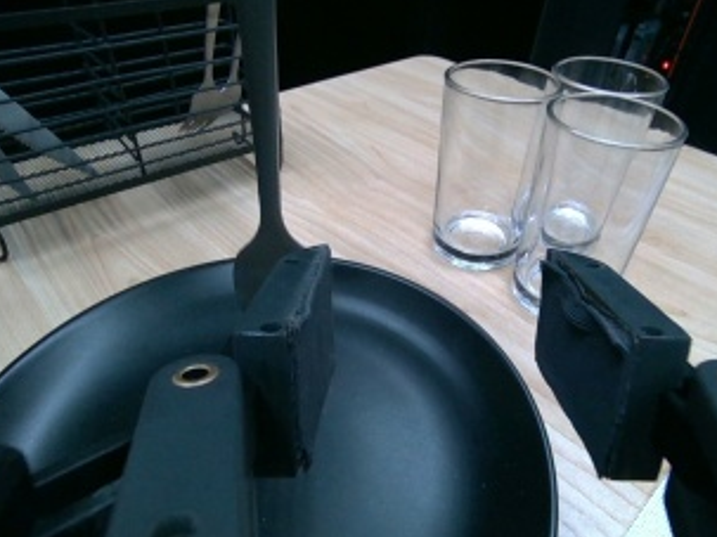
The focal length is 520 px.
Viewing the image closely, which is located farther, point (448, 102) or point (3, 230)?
point (3, 230)

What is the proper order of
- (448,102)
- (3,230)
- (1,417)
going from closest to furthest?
1. (1,417)
2. (448,102)
3. (3,230)

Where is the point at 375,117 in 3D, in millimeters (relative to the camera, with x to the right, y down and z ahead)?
(17, -146, 497)

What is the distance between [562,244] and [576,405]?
0.182 m

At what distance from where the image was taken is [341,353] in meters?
0.240

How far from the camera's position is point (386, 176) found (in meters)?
0.408

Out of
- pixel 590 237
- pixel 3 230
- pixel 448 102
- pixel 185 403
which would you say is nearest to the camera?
pixel 185 403

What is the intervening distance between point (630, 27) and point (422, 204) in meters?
1.575

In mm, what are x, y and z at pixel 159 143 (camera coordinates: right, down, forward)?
(-152, -96, 406)

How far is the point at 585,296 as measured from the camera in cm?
8.2

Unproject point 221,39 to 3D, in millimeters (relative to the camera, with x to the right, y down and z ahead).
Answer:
(-92, -156, 355)

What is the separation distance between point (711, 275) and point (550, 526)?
9.38 inches

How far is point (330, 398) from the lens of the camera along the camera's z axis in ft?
0.732

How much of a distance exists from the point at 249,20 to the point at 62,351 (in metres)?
0.181

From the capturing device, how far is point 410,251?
0.332 meters

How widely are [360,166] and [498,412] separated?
0.266 m

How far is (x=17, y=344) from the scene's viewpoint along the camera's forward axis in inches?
10.69

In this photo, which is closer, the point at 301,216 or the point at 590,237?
the point at 590,237

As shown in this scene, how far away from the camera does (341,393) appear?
22.5 centimetres

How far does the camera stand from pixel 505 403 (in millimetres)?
200

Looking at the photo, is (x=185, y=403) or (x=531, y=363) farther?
(x=531, y=363)

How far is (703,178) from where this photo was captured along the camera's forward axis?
1.348ft

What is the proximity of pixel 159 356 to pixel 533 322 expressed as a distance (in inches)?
7.56
